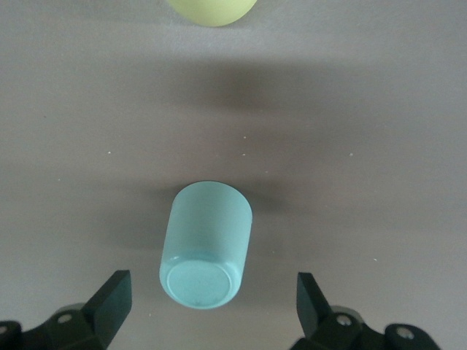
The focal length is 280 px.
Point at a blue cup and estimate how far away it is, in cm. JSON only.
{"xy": [211, 215], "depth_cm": 21.4}
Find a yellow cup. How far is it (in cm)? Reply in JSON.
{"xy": [205, 12], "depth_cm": 15.9}
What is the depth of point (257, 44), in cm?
20.3
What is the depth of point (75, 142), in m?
0.239
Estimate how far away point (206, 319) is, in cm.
32.6
